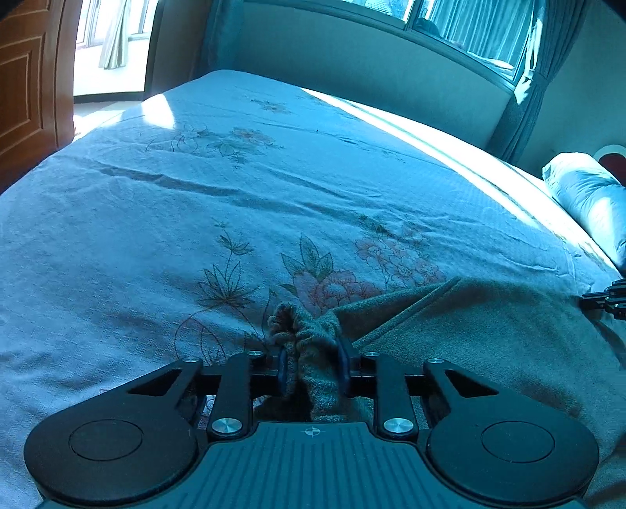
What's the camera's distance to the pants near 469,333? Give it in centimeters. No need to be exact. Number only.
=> 18
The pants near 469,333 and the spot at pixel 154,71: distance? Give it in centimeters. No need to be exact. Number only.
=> 168
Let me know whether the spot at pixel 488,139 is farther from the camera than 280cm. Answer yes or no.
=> No
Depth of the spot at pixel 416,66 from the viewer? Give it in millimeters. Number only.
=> 1166
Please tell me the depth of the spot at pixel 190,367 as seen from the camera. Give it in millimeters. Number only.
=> 87
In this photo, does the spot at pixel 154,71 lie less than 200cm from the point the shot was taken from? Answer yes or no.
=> Yes
